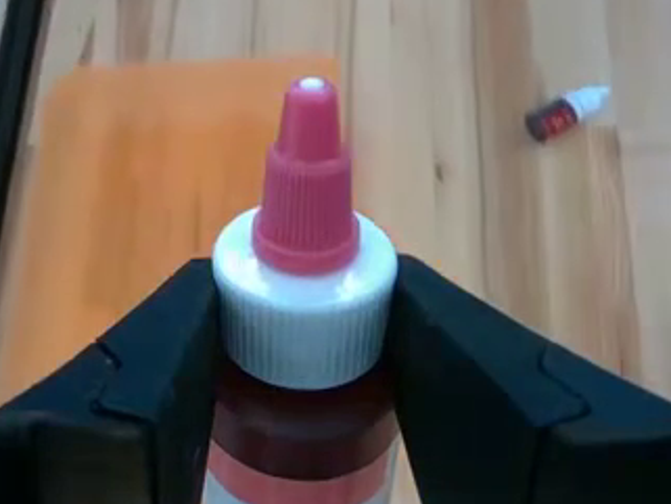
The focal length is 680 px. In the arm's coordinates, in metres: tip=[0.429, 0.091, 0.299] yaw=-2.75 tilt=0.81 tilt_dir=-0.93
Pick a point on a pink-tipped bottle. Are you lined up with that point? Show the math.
Pink-tipped bottle: at (304, 254)
Spot straight below the gripper: (307, 292)
Error right in the picture ≈ 0.003 m
Error up in the picture ≈ 0.000 m
Picture right, in the arm's axes = (cos(yaw), sin(yaw)) = (cos(-2.75), sin(-2.75)) = (-0.924, -0.382)
Picture up, in the arm's axes = (-sin(yaw), cos(yaw)) = (0.382, -0.924)
Move = error right × picture right + error up × picture up = 0.003 × (-0.924, -0.382) + 0.000 × (0.382, -0.924) = (-0.003, -0.001) m
Goal = tip + move = (0.429, 0.091) + (-0.003, -0.001) = (0.426, 0.090) m
Length of the move = √((-0.003)² + (-0.001)²) = 0.003 m
Lined up (within 0.02 m)? 0.003 < 0.02, so yes
